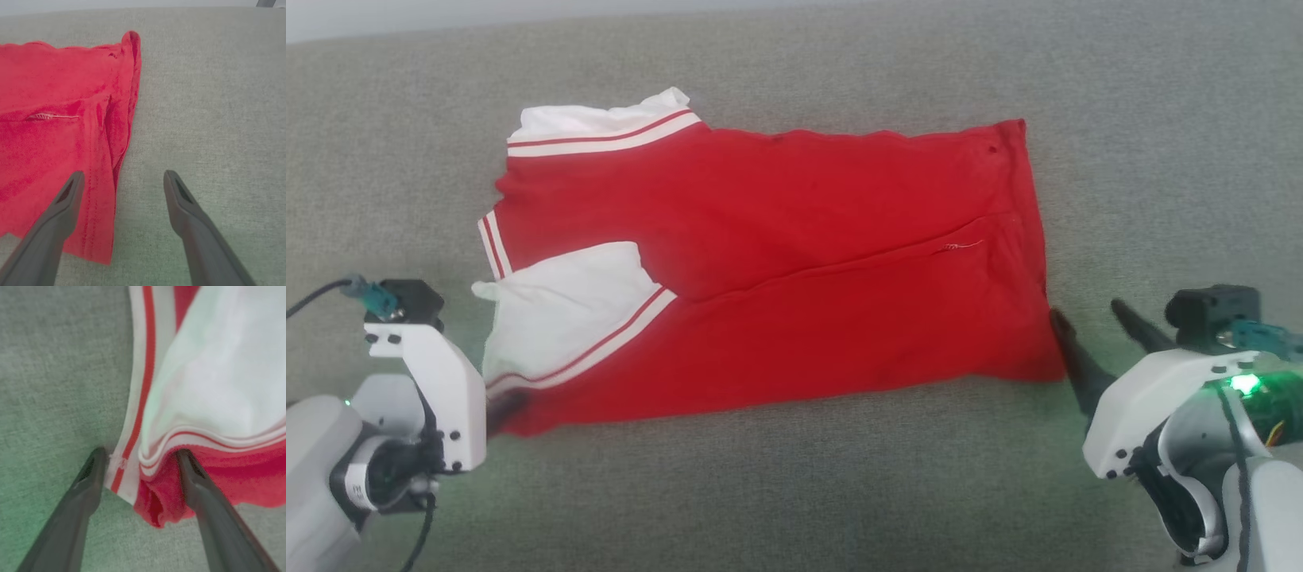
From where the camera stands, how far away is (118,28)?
10.26 inches

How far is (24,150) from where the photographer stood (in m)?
0.156

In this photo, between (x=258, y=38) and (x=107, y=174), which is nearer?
(x=107, y=174)

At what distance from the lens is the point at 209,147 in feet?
0.576

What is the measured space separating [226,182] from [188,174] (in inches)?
1.19

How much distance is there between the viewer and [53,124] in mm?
166

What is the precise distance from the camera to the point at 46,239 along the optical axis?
0.210 feet

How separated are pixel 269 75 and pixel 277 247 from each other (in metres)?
0.167

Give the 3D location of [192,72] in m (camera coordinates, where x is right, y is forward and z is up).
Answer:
(0.052, 0.216, 0.075)

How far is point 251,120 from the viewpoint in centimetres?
19.0

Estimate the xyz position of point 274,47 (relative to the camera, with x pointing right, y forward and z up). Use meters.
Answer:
(0.156, 0.246, 0.113)

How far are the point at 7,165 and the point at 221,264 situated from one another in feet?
0.531

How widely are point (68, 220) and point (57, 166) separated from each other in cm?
8.1

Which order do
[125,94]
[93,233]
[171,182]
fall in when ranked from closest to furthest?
[171,182]
[93,233]
[125,94]

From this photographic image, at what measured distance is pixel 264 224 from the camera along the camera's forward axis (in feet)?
0.497

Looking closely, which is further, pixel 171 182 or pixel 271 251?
pixel 271 251

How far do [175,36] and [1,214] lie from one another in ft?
0.867

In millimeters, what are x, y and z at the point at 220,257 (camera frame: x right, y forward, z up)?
(25, 66, -37)

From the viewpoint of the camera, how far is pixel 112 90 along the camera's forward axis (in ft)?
0.601

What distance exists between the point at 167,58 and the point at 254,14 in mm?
165

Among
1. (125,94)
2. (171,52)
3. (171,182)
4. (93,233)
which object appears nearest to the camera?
(171,182)

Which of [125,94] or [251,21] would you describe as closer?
[125,94]

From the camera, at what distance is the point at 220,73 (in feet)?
0.712
